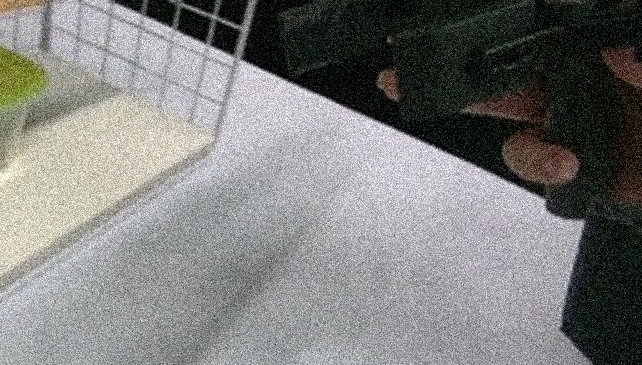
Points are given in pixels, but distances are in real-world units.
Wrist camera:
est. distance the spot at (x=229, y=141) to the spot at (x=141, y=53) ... 133 mm.
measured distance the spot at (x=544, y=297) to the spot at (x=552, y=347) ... 47 mm.
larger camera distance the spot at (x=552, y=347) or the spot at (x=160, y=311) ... The spot at (x=552, y=347).
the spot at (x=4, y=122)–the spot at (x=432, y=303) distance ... 247 mm.
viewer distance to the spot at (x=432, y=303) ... 346 mm.
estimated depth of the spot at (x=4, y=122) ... 263 mm.
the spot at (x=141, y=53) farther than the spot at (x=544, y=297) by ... 90 mm.
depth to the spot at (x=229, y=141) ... 420 mm.
